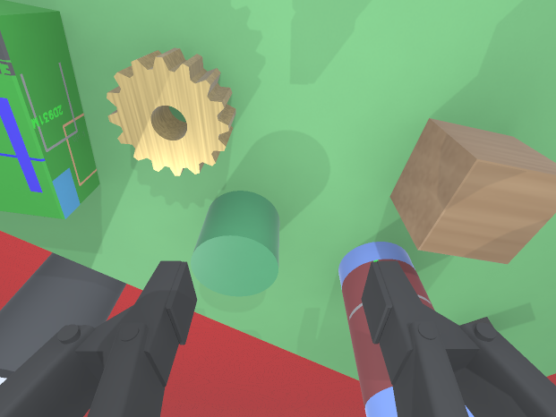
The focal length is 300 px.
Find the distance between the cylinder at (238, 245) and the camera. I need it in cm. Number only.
13.2
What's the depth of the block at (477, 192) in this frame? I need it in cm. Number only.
10.7
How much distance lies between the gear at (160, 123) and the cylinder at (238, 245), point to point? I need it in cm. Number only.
6.0
